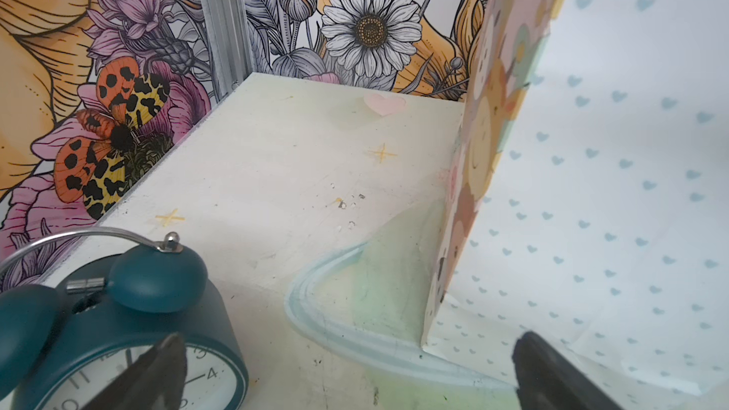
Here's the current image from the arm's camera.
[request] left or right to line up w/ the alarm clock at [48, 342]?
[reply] left
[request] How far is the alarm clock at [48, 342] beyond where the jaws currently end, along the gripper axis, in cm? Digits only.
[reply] 1.7
